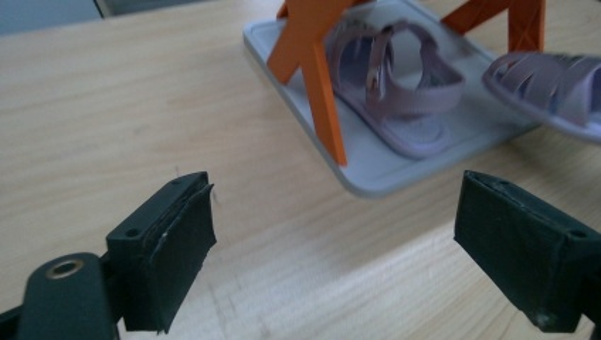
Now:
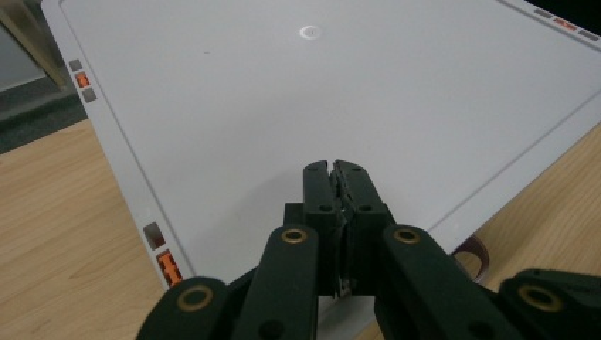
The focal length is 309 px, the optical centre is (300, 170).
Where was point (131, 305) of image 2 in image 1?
[220, 127]
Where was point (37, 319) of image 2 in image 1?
[138, 124]
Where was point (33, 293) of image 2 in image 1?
[134, 108]
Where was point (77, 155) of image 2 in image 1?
[175, 26]
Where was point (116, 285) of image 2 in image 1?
[208, 113]
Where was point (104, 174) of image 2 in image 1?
[198, 41]
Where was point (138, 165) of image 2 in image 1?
out of view
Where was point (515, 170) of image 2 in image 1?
out of view
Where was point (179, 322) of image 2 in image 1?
on the gripper
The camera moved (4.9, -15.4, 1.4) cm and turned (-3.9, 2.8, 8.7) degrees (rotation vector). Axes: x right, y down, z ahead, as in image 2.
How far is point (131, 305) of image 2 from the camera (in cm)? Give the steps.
In image 1: (220, 127)
Lens distortion: small
With the camera's turn undone = (220, 127) rotated by (3.9, -2.8, -8.7) degrees = (195, 119)
Parallax in y = 119 − 305 = -186 px
Pixels from centre = 119 − 170 = -51 px
Depth = (focal length × move down − pixels from centre × move ahead) ÷ parallax = (309 × (-15.4) − (-51) × 1.4) ÷ (-186) = (-4758.6 − (-71.4)) ÷ (-186) = -4687.2 ÷ (-186) = 25.2 cm
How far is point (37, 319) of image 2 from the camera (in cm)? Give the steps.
In image 1: (138, 124)
Lens distortion: small
With the camera's turn undone = (138, 124) rotated by (3.9, -2.8, -8.7) degrees = (110, 128)
Parallax in y = 128 − 319 = -191 px
Pixels from centre = 128 − 170 = -42 px
Depth = (focal length × move down − pixels from centre × move ahead) ÷ parallax = (309 × (-15.4) − (-42) × 1.4) ÷ (-191) = (-4758.6 − (-58.8)) ÷ (-191) = -4699.8 ÷ (-191) = 24.6 cm
